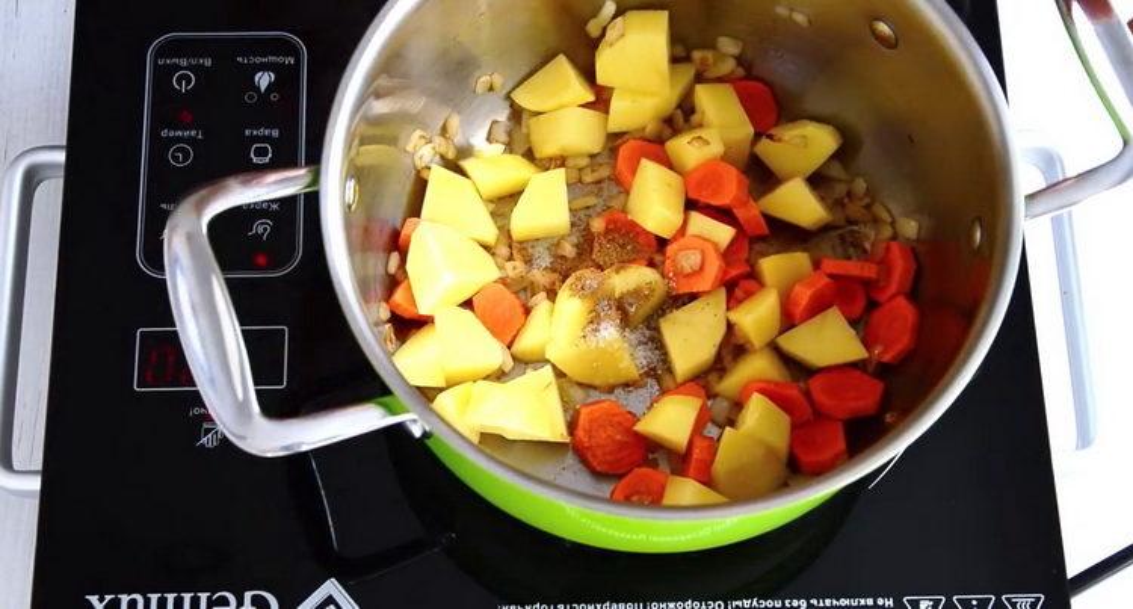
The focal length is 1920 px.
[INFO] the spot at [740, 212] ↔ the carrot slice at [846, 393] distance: 8 cm
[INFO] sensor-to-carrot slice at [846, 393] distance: 66 cm
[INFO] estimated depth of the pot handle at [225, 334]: 54 cm
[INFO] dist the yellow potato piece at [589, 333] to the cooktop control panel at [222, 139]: 15 cm
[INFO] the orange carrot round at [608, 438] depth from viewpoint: 66 cm
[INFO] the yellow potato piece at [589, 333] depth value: 67 cm
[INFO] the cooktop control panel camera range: 68 cm
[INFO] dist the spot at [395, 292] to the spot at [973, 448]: 20 cm
